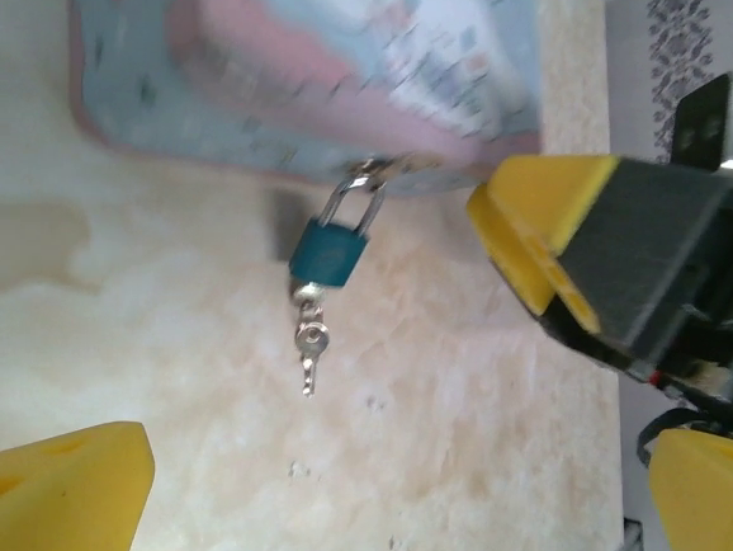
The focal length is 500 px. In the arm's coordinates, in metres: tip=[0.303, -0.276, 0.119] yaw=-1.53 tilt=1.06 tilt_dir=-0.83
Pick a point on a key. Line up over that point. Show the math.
Key: pixel (310, 342)
Where the gripper would land: (133, 405)
Gap right in the image ≈ 0.072 m
Gap up in the image ≈ 0.020 m
Image right, in the arm's axes = (cos(yaw), sin(yaw)) = (cos(-1.53), sin(-1.53)) = (0.041, -0.999)
Image up, in the arm's axes = (-sin(yaw), cos(yaw)) = (0.999, 0.041)
Move = gap right × image right + gap up × image up = 0.072 × (0.041, -0.999) + 0.020 × (0.999, 0.041) = (0.023, -0.071) m
New position = tip + move = (0.303, -0.276) + (0.023, -0.071) = (0.326, -0.347) m
Distance to move = √(0.023² + (-0.071)²) = 0.075 m
Lined up before the move (within 0.02 m)? 0.075 ≥ 0.02, so no
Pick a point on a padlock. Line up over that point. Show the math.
Padlock: pixel (330, 250)
Where the gripper would land: (133, 405)
Gap right in the image ≈ 0.057 m
Gap up in the image ≈ 0.055 m
Image right, in the arm's axes = (cos(yaw), sin(yaw)) = (cos(-1.53), sin(-1.53)) = (0.041, -0.999)
Image up, in the arm's axes = (-sin(yaw), cos(yaw)) = (0.999, 0.041)
Move = gap right × image right + gap up × image up = 0.057 × (0.041, -0.999) + 0.055 × (0.999, 0.041) = (0.057, -0.055) m
New position = tip + move = (0.303, -0.276) + (0.057, -0.055) = (0.360, -0.331) m
Distance to move = √(0.057² + (-0.055)²) = 0.079 m
Lined up before the move (within 0.02 m)? 0.079 ≥ 0.02, so no
